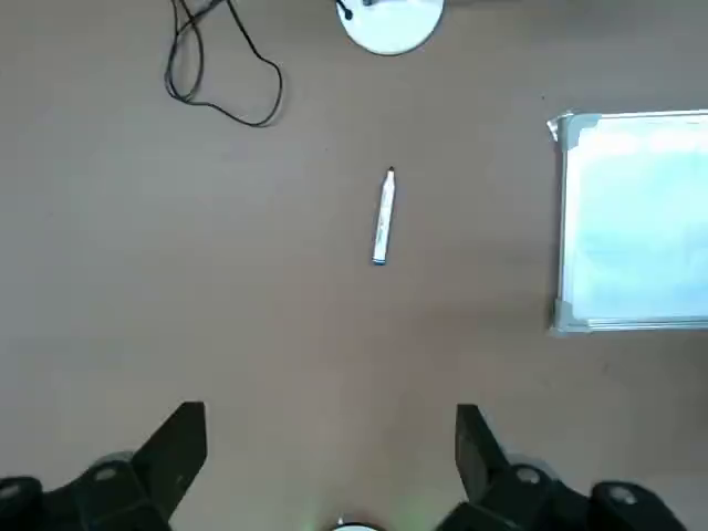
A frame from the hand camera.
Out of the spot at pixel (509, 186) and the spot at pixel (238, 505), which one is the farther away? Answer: Depth comparison of the spot at pixel (509, 186) and the spot at pixel (238, 505): the farther is the spot at pixel (238, 505).
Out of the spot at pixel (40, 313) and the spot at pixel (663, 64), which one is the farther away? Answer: Depth comparison of the spot at pixel (40, 313) and the spot at pixel (663, 64): the farther is the spot at pixel (40, 313).
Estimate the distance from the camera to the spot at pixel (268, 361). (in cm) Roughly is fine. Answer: The camera is separated from the spot at pixel (268, 361) by 65cm.
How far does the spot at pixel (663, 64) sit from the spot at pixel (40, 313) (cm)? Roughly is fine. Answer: The vector from the spot at pixel (40, 313) to the spot at pixel (663, 64) has a length of 95cm.
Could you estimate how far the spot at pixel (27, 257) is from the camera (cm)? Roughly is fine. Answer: The camera is separated from the spot at pixel (27, 257) by 64cm.
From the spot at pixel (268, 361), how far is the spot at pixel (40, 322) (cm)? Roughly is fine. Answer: The spot at pixel (40, 322) lies at a distance from the spot at pixel (268, 361) of about 36cm.
